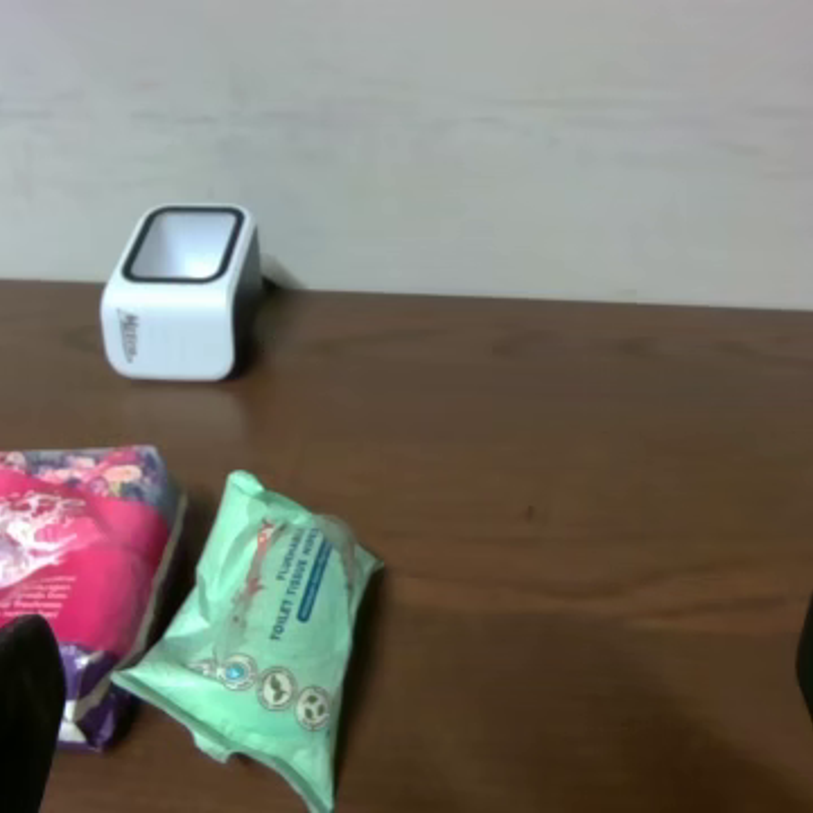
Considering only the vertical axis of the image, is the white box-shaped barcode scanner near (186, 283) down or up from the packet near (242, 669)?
up

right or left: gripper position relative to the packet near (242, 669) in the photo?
right

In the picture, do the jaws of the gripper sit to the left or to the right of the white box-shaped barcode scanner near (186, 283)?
right

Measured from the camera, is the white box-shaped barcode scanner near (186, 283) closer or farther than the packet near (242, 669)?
farther

